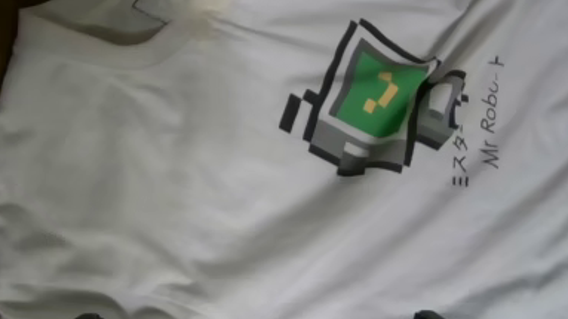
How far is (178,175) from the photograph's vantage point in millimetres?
286

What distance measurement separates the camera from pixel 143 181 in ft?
0.906

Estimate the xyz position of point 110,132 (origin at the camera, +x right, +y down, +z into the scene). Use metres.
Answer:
(-0.099, -0.015, 0.271)

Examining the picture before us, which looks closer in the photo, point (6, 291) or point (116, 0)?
point (6, 291)

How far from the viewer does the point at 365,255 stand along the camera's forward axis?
0.333 m

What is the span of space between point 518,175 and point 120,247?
12.50 inches

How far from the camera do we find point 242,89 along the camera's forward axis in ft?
1.012

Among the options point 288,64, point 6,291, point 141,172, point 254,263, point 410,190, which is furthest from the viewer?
point 410,190

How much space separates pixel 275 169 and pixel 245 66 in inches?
2.74

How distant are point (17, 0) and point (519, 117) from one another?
15.02 inches

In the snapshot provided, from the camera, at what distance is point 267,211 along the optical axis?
0.308m

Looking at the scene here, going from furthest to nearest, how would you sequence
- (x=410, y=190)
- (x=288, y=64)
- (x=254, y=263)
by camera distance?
(x=410, y=190)
(x=288, y=64)
(x=254, y=263)

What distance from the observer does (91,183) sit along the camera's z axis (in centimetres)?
26.4

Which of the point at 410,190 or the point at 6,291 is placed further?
the point at 410,190

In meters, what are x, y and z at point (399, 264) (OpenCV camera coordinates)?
(0.082, 0.075, 0.346)

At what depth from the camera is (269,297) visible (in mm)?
301

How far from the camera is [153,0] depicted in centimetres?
28.8

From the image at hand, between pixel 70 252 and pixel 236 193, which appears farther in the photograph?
pixel 236 193

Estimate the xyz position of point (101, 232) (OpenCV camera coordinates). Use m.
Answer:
(-0.102, 0.041, 0.263)

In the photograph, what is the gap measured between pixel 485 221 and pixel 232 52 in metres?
0.237

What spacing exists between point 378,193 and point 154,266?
161mm

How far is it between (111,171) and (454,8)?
0.294 metres

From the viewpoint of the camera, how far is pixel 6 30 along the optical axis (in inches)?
9.89
